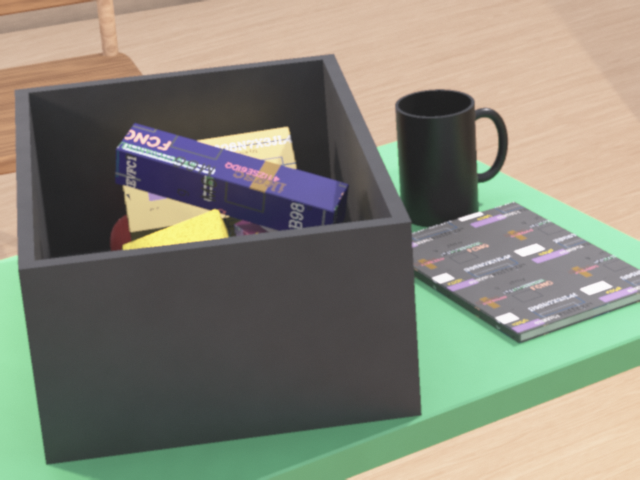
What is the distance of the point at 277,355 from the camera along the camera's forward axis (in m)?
1.587

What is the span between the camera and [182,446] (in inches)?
63.32

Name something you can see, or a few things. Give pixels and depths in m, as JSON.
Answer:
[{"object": "mug", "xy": [442, 154], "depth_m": 1.922}]

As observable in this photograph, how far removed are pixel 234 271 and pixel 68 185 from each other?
41.3cm

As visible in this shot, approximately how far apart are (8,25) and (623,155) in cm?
176.8

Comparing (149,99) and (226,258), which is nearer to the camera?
(226,258)

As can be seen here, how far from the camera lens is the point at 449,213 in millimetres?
1948

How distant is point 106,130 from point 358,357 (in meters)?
0.429

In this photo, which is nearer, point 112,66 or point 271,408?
point 271,408

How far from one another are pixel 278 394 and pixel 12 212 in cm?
259.8

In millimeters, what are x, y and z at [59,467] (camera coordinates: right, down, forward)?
(-204, 178, 1593)

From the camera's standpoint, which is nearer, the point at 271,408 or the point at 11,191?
the point at 271,408

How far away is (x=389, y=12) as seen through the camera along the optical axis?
5120 mm

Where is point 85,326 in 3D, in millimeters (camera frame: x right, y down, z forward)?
(-179, 66, 1554)

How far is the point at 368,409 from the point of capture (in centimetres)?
161.9

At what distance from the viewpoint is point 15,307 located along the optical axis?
6.096ft

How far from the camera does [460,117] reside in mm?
1914

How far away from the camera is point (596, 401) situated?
3.266 metres
